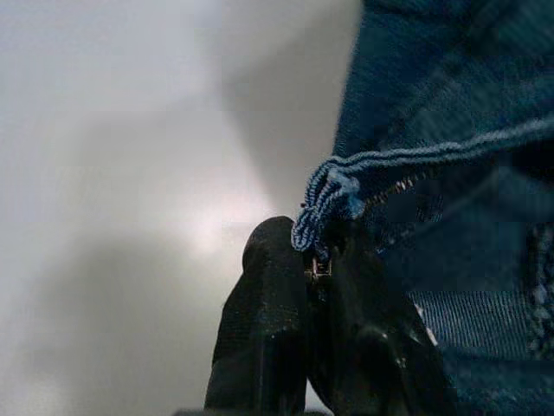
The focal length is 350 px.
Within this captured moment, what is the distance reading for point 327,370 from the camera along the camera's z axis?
70 mm

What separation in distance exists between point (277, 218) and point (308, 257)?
1.5 cm

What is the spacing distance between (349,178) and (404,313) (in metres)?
0.03

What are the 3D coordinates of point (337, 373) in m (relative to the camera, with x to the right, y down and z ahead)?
(0.010, 0.030, 0.063)

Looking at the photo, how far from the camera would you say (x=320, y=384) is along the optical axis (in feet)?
0.23

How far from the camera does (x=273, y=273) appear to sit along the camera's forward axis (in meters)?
0.07

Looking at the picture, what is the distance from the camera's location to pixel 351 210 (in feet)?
0.26

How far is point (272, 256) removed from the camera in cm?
7.3

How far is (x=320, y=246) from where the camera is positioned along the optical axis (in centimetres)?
7.9

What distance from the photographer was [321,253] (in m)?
0.08

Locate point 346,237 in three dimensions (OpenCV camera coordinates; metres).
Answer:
(0.014, 0.006, 0.076)

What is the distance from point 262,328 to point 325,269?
0.02 meters

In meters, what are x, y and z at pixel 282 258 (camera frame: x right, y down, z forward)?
(0.000, 0.010, 0.073)

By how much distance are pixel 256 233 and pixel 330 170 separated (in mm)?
23

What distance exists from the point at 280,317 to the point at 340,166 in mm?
40

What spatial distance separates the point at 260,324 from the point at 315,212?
2.9 cm

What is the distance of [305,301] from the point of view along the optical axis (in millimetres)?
65

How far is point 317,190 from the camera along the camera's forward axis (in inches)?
3.15
